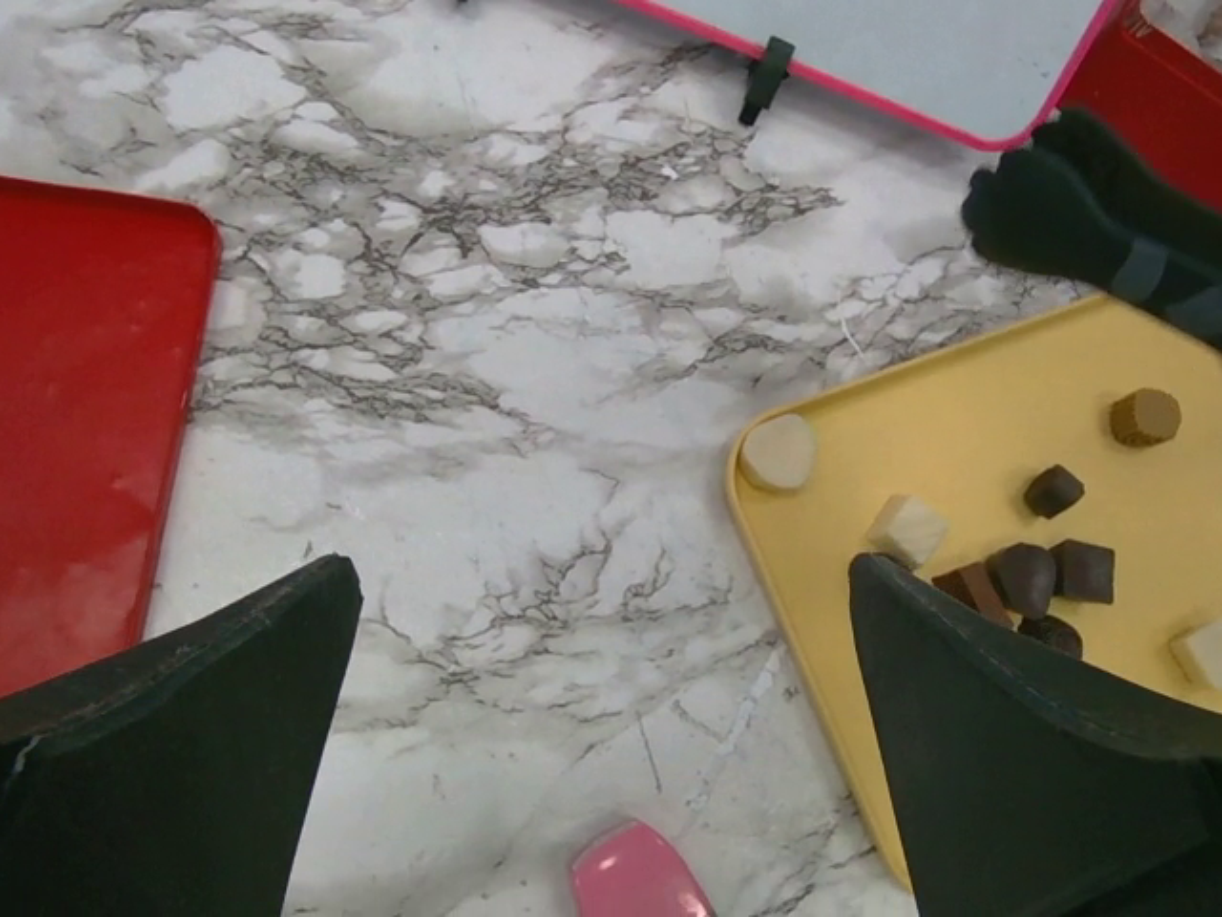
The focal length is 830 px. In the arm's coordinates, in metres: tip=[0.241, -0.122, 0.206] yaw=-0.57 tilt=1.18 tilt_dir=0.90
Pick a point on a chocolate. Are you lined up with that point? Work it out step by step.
Chocolate: at (1053, 491)
Where the gripper would land if lowered vertically: (508, 655)
Error right in the image ≈ 0.246 m
Error up in the image ≈ 0.074 m
Image right, in the arm's axes = (cos(yaw), sin(yaw)) = (cos(-0.57), sin(-0.57)) = (0.842, -0.540)
Image up, in the arm's axes = (-sin(yaw), cos(yaw)) = (0.540, 0.842)
Move = error right · image right + error up · image up = 0.246 · (0.842, -0.540) + 0.074 · (0.540, 0.842) = (0.247, -0.071) m
Goal = tip + move = (0.241, -0.122) + (0.247, -0.071) = (0.488, -0.193) m
Length of the move = √(0.247² + (-0.071)²) = 0.257 m
Lined up (within 0.02 m)? 0.257 ≥ 0.02, so no
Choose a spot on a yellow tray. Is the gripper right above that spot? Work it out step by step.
Yellow tray: at (946, 428)
Where the gripper would land if lowered vertically: (508, 655)
Error right in the image ≈ 0.204 m
Error up in the image ≈ 0.107 m
Image right, in the arm's axes = (cos(yaw), sin(yaw)) = (cos(-0.57), sin(-0.57)) = (0.842, -0.540)
Image up, in the arm's axes = (-sin(yaw), cos(yaw)) = (0.540, 0.842)
Move = error right · image right + error up · image up = 0.204 · (0.842, -0.540) + 0.107 · (0.540, 0.842) = (0.230, -0.020) m
Goal = tip + move = (0.241, -0.122) + (0.230, -0.020) = (0.471, -0.142) m
Length of the move = √(0.230² + (-0.020)²) = 0.231 m
Lined up (within 0.02 m)? 0.231 ≥ 0.02, so no
